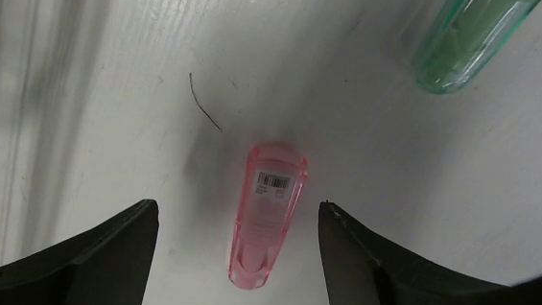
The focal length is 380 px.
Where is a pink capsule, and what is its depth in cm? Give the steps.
Pixel: (267, 216)
Edges: (237, 211), (290, 221)
Span in the image = √((290 - 237)² + (221 - 211)²) = 54 px
Physical span ≈ 2.6 cm
Distance = focal length · physical span / span in the image = 380 · 2.6 / 54 = 18.3 cm
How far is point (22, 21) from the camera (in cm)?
14.8
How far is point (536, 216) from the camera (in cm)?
17.1
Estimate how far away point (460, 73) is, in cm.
13.3
